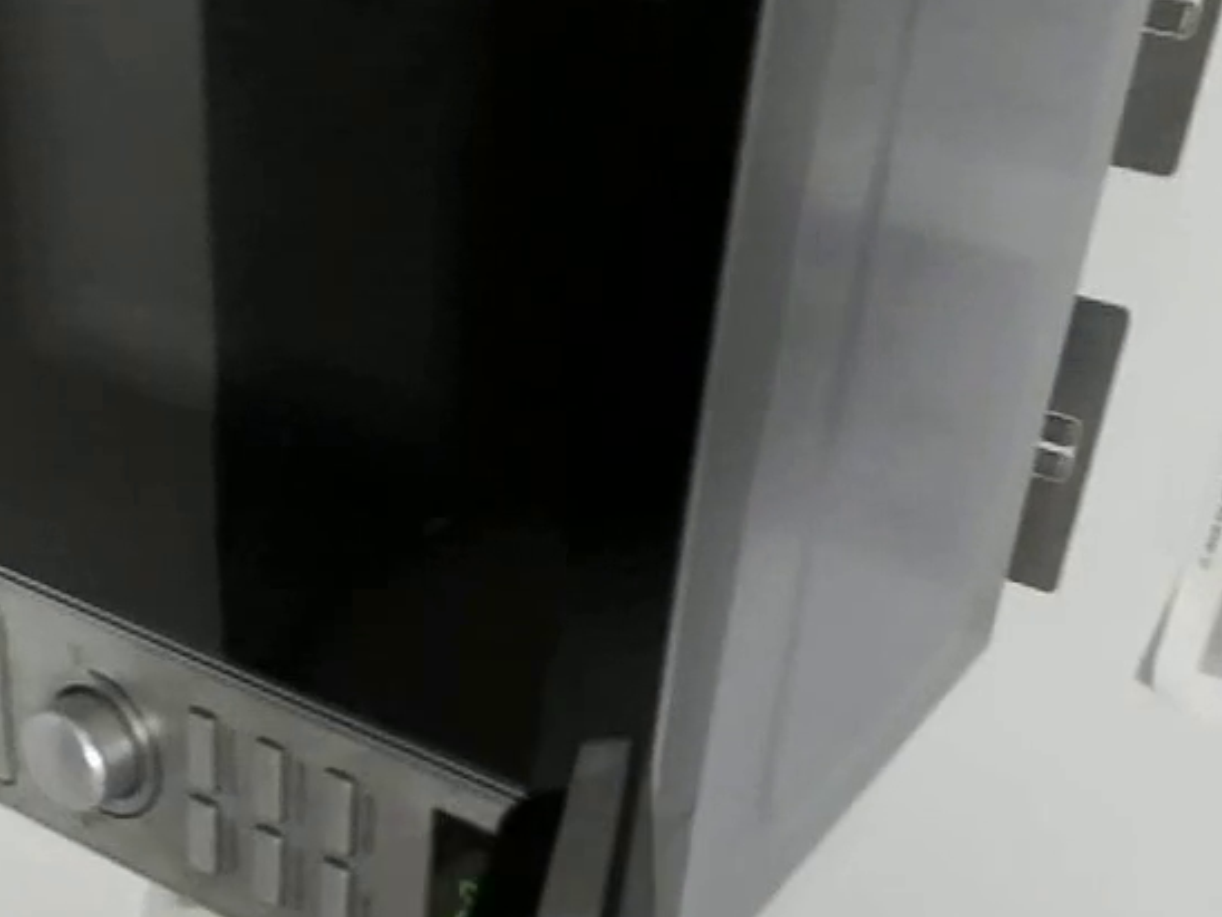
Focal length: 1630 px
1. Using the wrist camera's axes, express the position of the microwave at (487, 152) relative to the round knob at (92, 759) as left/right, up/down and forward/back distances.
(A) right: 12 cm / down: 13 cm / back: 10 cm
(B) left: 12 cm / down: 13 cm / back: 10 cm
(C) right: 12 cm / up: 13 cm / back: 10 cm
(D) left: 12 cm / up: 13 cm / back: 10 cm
C
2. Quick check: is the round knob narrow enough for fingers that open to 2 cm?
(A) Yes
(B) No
B
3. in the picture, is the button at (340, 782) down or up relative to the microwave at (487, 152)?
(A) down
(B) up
A
